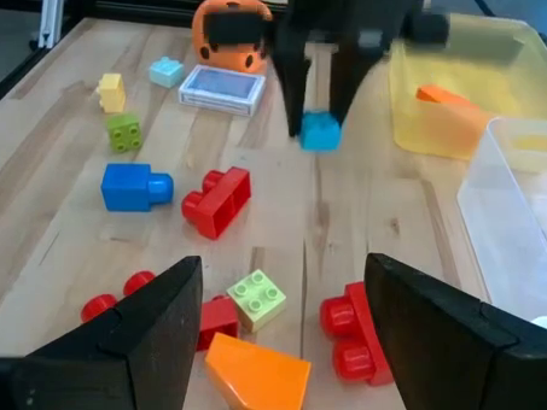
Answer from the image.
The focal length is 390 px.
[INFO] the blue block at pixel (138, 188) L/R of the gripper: left
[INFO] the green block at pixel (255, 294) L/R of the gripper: left
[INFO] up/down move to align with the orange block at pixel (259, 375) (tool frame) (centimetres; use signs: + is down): 11.8
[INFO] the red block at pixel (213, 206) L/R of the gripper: left
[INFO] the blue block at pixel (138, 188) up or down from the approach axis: down
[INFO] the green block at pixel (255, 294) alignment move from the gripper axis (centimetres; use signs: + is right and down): -1.0, 10.1
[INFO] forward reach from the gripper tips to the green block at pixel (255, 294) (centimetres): 14.8
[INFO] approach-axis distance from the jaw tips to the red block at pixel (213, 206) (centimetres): 20.8
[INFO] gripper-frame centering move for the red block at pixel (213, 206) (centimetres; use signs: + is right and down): -4.5, 5.5
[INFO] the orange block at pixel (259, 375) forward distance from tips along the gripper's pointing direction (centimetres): 8.8
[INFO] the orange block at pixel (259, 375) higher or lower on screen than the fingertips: lower
